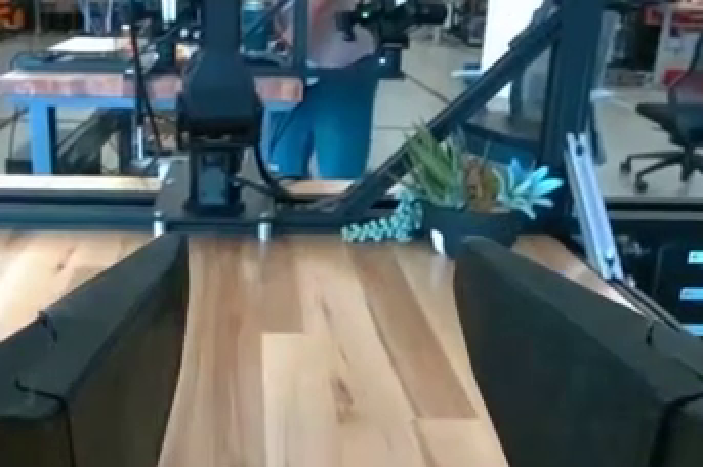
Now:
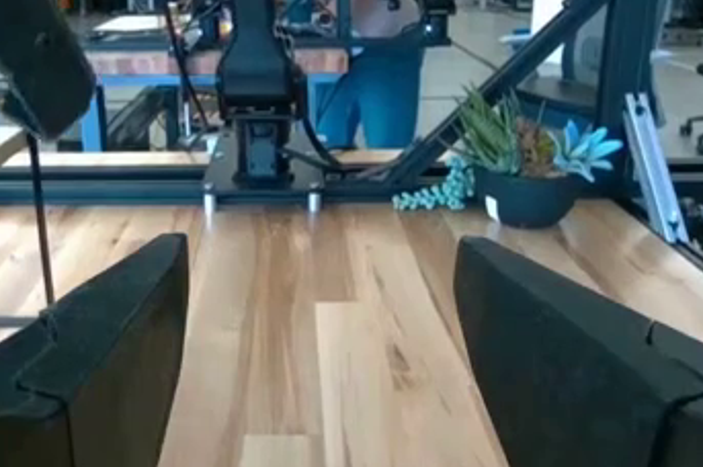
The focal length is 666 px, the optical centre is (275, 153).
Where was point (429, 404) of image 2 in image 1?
[371, 438]
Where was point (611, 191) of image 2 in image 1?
[551, 227]
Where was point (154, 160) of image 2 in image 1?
[105, 185]
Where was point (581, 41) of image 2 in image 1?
[528, 78]
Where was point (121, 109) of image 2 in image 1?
[73, 130]
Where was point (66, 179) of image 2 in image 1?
[13, 202]
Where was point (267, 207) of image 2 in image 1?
[217, 236]
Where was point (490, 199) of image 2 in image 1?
[437, 233]
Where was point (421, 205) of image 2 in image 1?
[369, 237]
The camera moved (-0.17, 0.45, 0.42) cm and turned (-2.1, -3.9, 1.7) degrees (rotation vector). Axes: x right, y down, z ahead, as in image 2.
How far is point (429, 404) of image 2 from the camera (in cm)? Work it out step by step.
In image 1: (371, 438)
Lens distortion: small
With the camera's turn undone = (371, 438) rotated by (2.1, 3.9, -1.7) degrees = (424, 409)
Disparity in x = 424 − 429 = -5 px, too small to triangulate
Depth ≈ 38.8 cm
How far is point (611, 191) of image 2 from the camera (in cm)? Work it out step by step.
In image 1: (551, 227)
Lens distortion: small
With the camera's turn undone = (551, 227) rotated by (2.1, 3.9, -1.7) degrees = (607, 195)
Disparity in x = 607 − 611 = -4 px, too small to triangulate
Depth ≈ 67.9 cm
